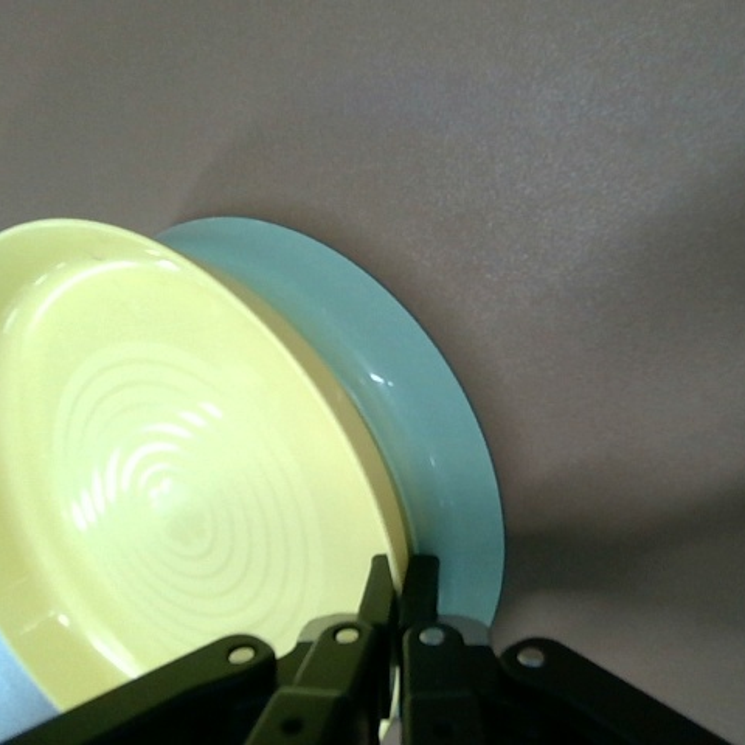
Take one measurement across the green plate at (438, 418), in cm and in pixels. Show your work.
Physical span ≈ 12.7 cm
Edge pixels: (241, 219), (503, 563)
Span in pixels = sqrt((503 - 241)^2 + (563 - 219)^2) = 432 px
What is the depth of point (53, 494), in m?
0.21
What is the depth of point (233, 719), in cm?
10.4
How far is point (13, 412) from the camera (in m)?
0.20
